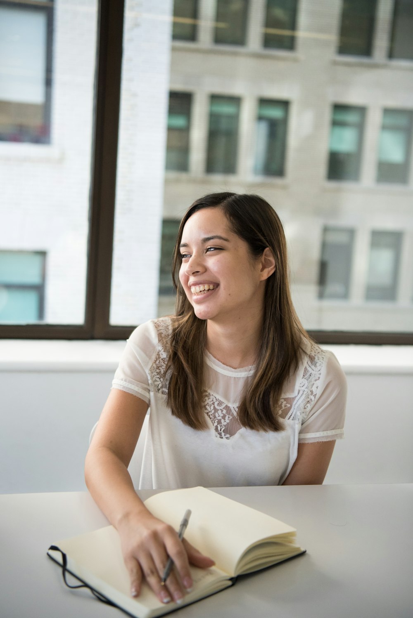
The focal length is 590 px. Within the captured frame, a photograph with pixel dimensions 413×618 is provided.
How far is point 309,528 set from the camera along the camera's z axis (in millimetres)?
1106

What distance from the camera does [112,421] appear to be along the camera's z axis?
4.58ft

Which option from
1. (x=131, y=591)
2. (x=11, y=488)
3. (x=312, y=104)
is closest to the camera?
(x=131, y=591)

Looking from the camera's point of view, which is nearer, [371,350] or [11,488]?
[11,488]

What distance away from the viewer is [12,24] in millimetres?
2545

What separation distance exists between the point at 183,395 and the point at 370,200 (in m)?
1.99

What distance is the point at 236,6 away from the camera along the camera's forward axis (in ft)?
9.04

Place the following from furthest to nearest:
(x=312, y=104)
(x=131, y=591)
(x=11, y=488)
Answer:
(x=312, y=104), (x=11, y=488), (x=131, y=591)

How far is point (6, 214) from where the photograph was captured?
2639mm

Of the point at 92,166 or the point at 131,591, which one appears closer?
the point at 131,591

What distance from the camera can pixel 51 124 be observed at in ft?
8.68

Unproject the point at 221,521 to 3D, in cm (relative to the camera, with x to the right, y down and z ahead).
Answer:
(3, 36, 100)

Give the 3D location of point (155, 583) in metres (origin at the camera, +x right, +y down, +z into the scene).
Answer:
(-0.07, 0.39, 0.84)

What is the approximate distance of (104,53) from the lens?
261cm

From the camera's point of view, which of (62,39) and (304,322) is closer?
(62,39)

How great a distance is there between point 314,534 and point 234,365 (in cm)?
54

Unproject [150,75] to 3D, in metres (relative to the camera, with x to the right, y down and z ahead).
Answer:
(-0.25, -1.07, 2.71)

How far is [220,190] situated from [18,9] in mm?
1175

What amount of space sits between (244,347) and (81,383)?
109cm

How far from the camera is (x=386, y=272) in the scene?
314 centimetres

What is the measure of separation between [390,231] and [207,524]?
2.44 m

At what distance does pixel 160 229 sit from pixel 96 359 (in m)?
0.75

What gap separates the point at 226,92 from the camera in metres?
2.83
